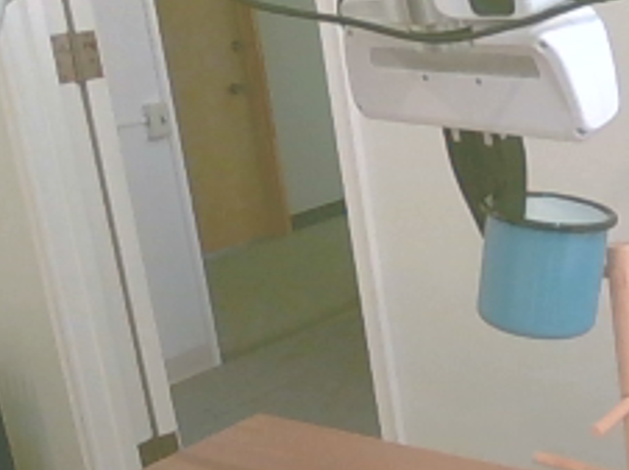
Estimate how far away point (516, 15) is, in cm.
61.0
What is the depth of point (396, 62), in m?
0.715
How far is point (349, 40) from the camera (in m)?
0.734
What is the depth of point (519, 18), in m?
0.619
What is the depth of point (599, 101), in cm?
63.4
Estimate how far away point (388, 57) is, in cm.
72.1
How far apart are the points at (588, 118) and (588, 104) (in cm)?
0.9
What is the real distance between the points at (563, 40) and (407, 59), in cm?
13.4
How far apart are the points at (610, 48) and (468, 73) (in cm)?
9.0
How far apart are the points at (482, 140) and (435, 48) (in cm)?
6.6
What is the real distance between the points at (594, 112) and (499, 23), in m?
0.074
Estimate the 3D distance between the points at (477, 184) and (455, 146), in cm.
3.0
